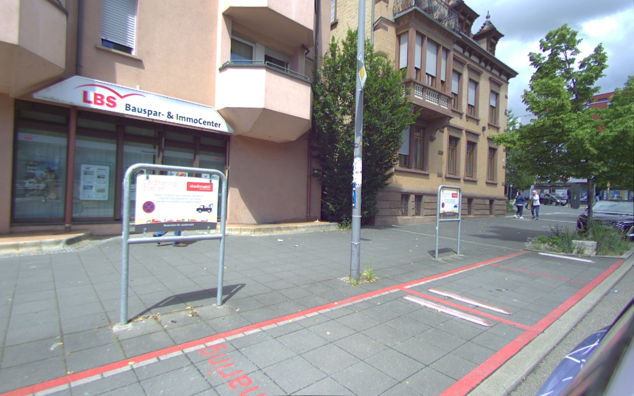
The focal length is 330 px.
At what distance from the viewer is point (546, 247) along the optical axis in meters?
8.90

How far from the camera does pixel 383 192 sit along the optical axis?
13512 mm

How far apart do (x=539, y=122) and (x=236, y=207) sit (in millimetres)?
9110

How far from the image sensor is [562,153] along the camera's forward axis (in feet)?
35.6

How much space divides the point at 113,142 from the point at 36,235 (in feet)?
9.33

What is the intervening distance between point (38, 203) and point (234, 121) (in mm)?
5123

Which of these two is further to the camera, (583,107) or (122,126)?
(583,107)

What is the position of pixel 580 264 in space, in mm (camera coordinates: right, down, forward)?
(5941, 1504, 7279)

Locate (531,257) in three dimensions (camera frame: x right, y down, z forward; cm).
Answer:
(525, 146, 787)

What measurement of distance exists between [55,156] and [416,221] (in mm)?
12978

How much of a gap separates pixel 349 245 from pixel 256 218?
3.93 m

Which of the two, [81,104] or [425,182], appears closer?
[81,104]

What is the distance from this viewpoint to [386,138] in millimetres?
10870

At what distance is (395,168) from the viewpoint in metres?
14.0

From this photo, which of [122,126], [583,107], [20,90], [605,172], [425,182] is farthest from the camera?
[425,182]

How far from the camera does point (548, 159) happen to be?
10561 millimetres

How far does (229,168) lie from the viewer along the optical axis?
10.4 metres

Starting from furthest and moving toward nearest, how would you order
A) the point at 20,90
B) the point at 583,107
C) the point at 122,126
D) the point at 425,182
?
the point at 425,182 > the point at 583,107 > the point at 122,126 > the point at 20,90

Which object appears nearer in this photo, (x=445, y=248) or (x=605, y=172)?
(x=445, y=248)

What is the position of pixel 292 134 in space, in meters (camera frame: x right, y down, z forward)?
(-0.65, -1.87, 10.60)

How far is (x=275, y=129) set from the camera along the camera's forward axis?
1016cm

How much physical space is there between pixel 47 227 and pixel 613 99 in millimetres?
15885

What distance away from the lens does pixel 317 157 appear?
41.8ft
